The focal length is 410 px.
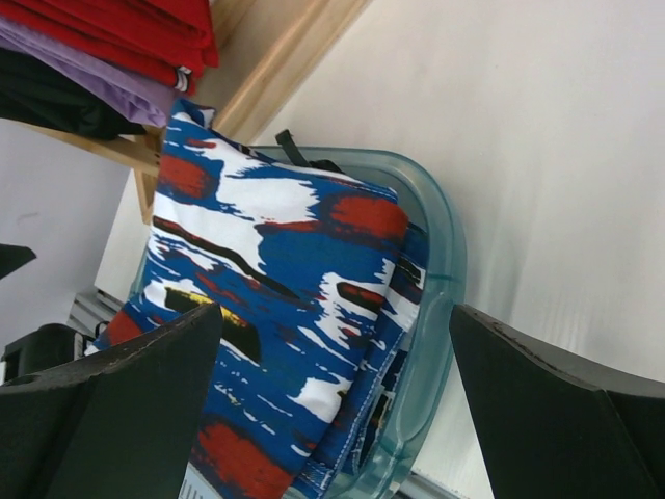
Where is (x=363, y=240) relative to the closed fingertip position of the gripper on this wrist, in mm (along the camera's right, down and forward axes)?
(16, -24, 87)

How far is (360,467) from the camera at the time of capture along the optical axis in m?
0.252

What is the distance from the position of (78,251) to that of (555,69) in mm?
822

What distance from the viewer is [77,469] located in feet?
0.208

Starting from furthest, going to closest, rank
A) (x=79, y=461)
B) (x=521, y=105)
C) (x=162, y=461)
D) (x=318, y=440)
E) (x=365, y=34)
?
(x=365, y=34), (x=521, y=105), (x=318, y=440), (x=162, y=461), (x=79, y=461)

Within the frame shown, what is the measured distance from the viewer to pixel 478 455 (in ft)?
0.344

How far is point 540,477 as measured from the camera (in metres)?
0.075

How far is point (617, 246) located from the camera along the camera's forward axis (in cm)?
24.3

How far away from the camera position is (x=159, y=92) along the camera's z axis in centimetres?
42.3

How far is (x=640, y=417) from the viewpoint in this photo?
48 millimetres

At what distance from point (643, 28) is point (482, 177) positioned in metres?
0.130

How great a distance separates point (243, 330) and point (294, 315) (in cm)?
3.9

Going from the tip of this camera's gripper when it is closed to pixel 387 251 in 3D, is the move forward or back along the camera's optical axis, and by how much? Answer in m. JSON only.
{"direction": "forward", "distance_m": 0.085}

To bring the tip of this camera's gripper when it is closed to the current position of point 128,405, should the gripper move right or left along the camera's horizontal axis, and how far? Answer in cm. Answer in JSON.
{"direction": "left", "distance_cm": 3.7}

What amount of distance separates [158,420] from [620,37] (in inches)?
13.12

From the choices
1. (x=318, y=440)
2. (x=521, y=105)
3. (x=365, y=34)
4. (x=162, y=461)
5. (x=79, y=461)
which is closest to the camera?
(x=79, y=461)

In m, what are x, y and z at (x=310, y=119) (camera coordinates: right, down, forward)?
(-0.029, -0.144, 0.439)

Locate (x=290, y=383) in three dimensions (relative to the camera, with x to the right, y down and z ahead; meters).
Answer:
(-0.028, 0.078, 0.242)

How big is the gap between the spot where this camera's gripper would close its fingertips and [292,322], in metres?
0.111

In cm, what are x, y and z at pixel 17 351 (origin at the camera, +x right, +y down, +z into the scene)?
(-36.8, 11.4, 46.1)

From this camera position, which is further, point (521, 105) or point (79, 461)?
point (521, 105)

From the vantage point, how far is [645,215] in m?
0.237

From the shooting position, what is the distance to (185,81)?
0.446 meters

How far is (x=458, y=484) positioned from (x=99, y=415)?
0.274 metres

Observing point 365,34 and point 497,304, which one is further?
point 365,34

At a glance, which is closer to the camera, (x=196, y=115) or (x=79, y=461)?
(x=79, y=461)

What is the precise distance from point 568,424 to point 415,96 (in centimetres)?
33.8
